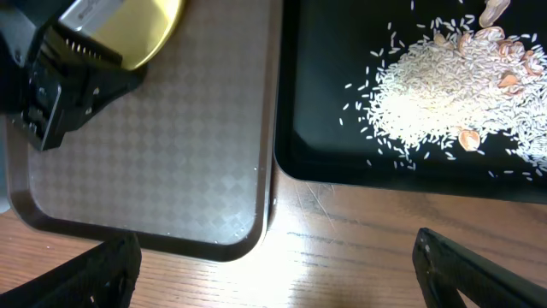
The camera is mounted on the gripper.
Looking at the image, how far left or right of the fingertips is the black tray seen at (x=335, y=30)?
0.06 meters to the right
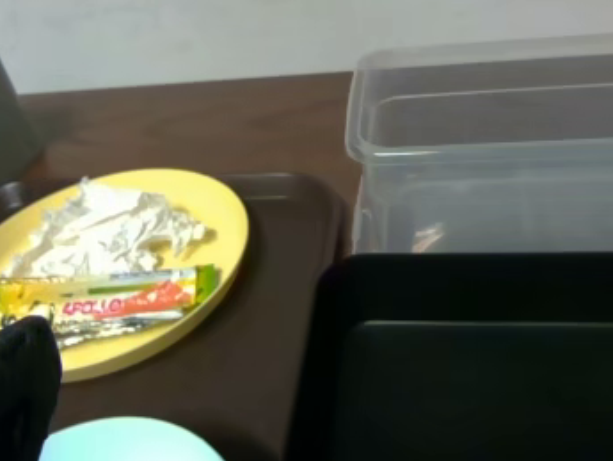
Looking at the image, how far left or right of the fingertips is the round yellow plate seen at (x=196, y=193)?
0.10 meters to the left
